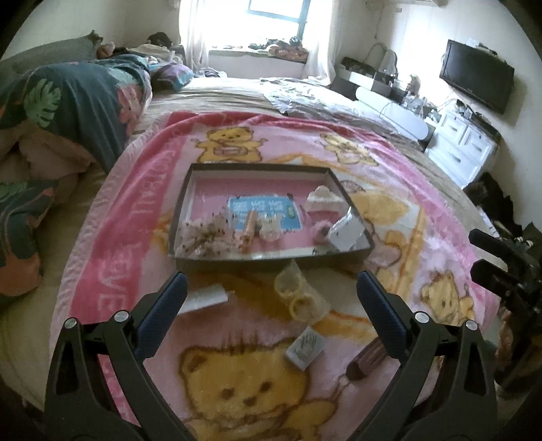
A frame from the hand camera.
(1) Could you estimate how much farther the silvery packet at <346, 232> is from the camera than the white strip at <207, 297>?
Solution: approx. 0.086 metres
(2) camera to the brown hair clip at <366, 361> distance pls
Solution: approx. 0.183 metres
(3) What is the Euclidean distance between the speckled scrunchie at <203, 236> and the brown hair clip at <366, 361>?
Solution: approx. 0.272 metres
